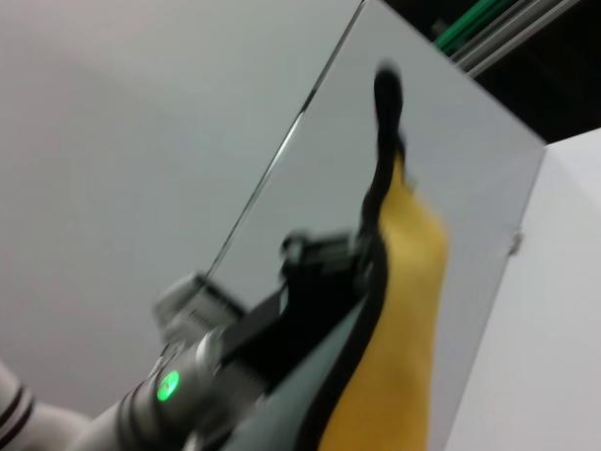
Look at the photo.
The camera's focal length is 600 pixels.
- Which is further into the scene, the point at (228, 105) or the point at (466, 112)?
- the point at (466, 112)
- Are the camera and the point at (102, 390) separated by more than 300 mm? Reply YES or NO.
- YES
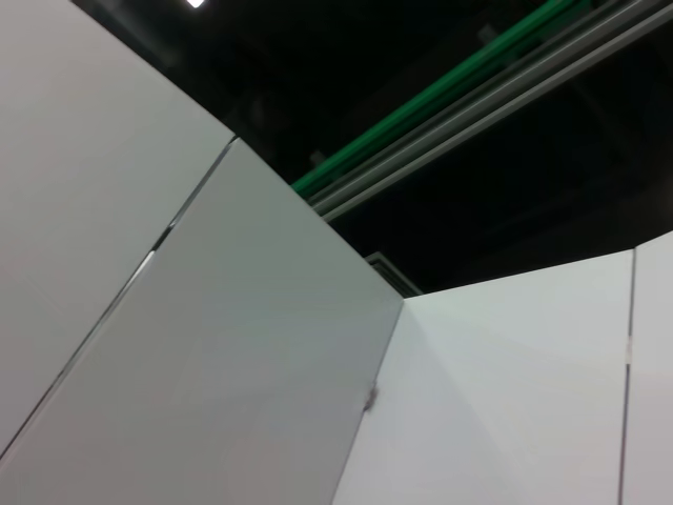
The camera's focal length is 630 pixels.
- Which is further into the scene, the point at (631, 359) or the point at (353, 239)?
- the point at (353, 239)
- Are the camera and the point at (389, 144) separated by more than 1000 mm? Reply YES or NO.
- YES
